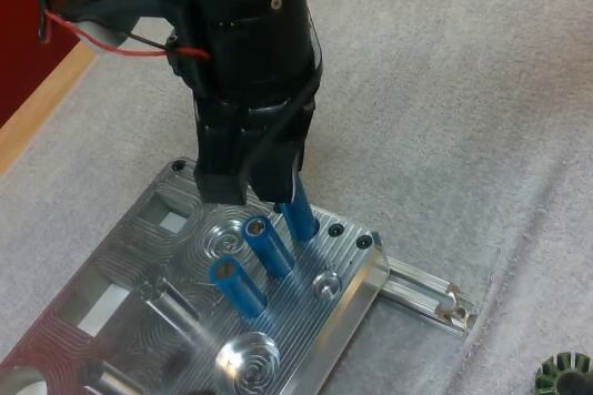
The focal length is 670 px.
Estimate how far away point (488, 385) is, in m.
0.421
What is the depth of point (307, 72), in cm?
33.9
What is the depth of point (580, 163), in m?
0.494
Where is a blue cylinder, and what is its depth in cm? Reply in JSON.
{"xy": [228, 275], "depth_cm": 37.9}
